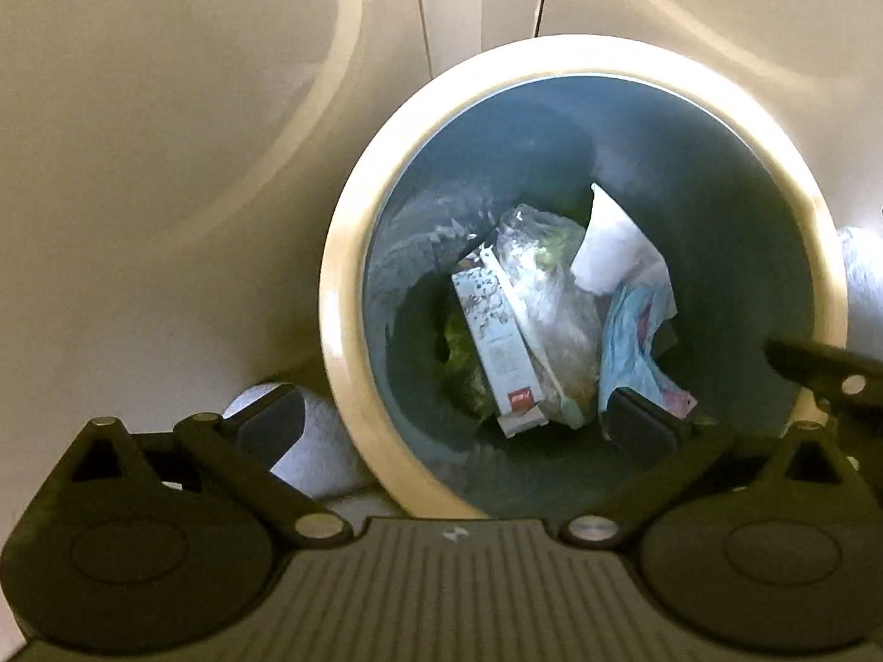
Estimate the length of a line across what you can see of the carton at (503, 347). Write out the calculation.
Physical size ≈ 14.1 cm
Edge pixels: (472, 253), (530, 428)
Size in pixels = √((530 - 472)² + (428 - 253)²) = 184 px
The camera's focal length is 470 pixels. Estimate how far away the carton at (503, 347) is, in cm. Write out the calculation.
Depth = focal length · physical size / size in pixels = 470 · 14.1 / 184 = 36.0 cm
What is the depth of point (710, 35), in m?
0.230
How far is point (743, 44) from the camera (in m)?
0.219
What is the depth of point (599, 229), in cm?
31.3
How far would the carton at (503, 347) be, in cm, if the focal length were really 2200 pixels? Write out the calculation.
Depth = focal length · physical size / size in pixels = 2200 · 14.1 / 184 = 168.6 cm
